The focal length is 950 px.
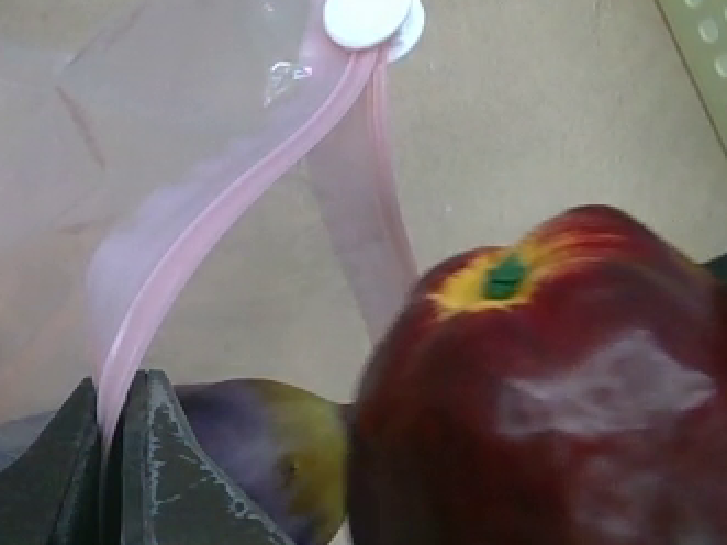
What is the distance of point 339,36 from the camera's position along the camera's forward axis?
0.513 ft

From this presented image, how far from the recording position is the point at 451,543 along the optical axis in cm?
12.6

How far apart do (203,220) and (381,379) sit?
34 millimetres

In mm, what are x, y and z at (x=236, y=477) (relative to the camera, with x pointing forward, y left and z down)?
(216, 30, 47)

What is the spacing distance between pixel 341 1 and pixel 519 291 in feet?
0.191

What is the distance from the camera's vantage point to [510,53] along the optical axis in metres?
0.390

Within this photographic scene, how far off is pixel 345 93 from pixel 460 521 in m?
0.069

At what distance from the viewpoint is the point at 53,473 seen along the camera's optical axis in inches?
3.72

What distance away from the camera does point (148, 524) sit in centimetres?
8.4

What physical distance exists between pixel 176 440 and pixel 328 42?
77mm

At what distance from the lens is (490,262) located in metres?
0.141

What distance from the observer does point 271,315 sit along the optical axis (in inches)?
13.68

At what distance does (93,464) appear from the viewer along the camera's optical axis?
102 mm

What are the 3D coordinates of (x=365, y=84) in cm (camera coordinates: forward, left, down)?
(16.3, 0.0, -3.2)

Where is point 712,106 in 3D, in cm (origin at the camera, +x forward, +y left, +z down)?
(40.3, -13.4, -6.6)

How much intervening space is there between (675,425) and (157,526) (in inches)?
2.57

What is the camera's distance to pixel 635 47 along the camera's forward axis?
16.00 inches

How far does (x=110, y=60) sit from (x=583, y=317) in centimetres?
24.7
